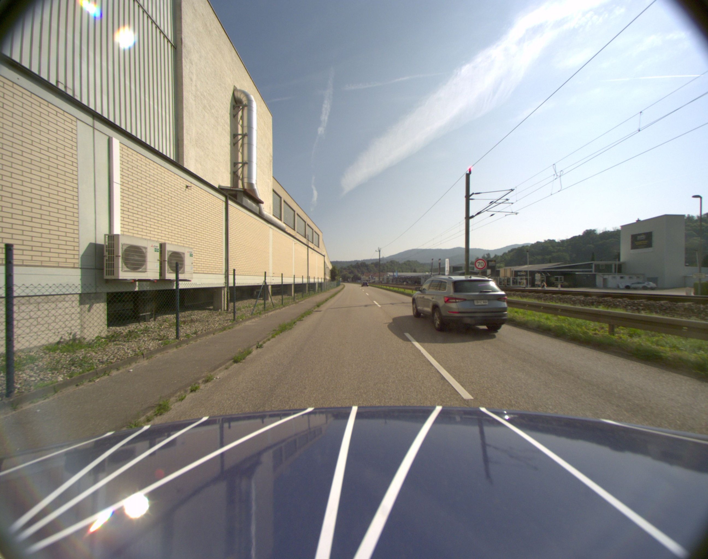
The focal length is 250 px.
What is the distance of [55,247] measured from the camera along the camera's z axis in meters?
4.65

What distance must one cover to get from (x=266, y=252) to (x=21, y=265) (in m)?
10.4

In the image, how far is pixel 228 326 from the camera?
26.7ft

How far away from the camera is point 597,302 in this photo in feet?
36.0

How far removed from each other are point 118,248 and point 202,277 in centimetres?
362

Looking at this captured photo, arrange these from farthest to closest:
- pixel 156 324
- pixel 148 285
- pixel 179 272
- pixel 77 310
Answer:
pixel 156 324, pixel 179 272, pixel 148 285, pixel 77 310

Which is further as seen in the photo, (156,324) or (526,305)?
(156,324)

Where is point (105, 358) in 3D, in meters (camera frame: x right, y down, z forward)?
(-4.72, 1.44, 4.70)

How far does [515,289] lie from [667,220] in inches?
2937

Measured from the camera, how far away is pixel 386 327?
9375mm

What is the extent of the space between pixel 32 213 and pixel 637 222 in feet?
276

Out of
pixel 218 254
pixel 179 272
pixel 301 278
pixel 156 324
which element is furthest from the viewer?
pixel 301 278

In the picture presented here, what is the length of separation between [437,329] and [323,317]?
234 inches

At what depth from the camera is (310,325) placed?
9.65m

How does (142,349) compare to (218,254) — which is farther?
(218,254)

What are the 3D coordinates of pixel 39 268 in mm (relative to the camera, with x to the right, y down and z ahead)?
(-5616, -248, 4422)

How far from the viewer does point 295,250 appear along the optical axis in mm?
20861

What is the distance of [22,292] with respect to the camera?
4.19 metres

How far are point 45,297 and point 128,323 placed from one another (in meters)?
3.78

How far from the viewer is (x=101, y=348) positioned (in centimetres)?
520

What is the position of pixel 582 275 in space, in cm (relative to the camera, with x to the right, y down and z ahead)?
(4889, -150, 5360)

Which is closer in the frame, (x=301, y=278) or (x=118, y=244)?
(x=118, y=244)

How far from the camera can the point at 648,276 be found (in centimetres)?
5204
